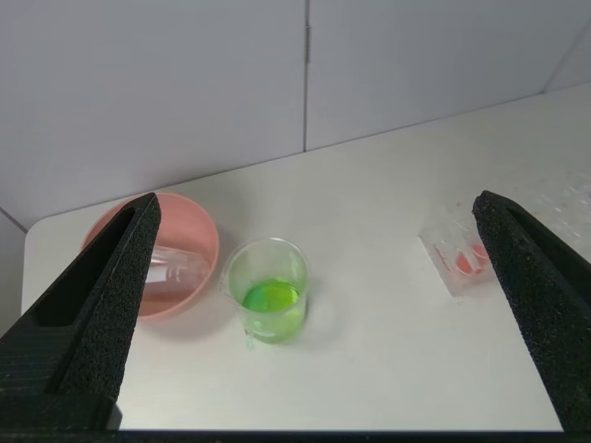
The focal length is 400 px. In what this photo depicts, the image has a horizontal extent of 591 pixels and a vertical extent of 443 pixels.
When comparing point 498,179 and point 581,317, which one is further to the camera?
point 498,179

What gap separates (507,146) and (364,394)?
414 mm

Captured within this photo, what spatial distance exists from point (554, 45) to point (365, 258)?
1.323 ft

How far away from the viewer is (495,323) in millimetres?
459

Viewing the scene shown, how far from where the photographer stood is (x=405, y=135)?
1.972ft

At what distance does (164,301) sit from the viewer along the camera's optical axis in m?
0.459

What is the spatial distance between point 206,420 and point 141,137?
1.058ft

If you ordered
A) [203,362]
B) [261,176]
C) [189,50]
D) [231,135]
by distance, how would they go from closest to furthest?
[189,50] → [203,362] → [231,135] → [261,176]

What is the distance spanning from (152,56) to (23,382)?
38.2 centimetres

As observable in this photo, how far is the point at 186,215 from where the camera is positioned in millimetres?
462

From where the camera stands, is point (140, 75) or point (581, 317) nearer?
point (581, 317)

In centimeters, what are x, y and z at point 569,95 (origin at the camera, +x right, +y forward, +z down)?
(43.7, 63.9, -20.1)

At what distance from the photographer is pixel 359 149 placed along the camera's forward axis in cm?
58.8

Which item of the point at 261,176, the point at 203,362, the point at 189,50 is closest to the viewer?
the point at 189,50

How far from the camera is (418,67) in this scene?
0.507m

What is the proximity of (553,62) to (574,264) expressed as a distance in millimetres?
633

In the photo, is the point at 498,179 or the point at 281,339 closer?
the point at 281,339

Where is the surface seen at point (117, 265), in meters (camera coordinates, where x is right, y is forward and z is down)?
(-0.040, 0.089, 0.010)

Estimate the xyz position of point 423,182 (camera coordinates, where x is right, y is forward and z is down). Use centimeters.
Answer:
(17.9, 55.9, -5.5)

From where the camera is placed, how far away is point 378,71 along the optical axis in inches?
19.37

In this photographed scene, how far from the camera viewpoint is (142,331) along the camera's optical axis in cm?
45.9

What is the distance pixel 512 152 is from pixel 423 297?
0.273 meters

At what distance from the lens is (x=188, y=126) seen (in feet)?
1.543
